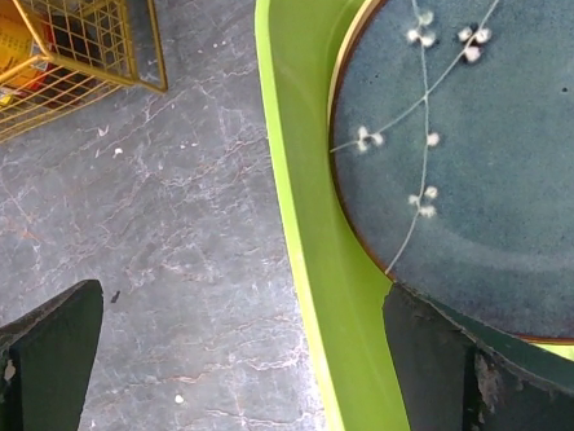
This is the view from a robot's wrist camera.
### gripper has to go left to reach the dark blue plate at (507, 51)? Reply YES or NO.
NO

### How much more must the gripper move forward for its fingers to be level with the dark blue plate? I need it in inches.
approx. 6.1 inches

